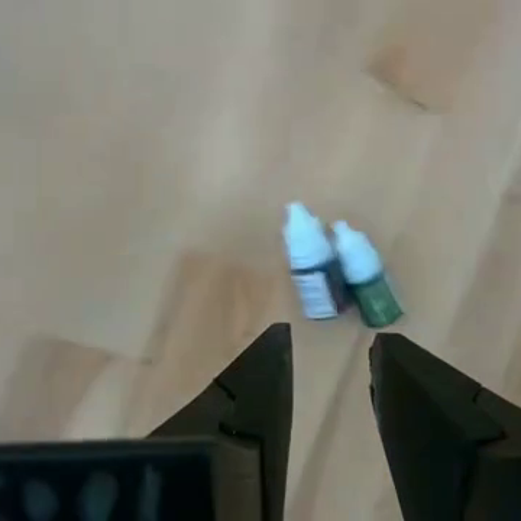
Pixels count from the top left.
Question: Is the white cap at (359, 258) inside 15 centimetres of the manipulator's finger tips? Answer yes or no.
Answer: Yes

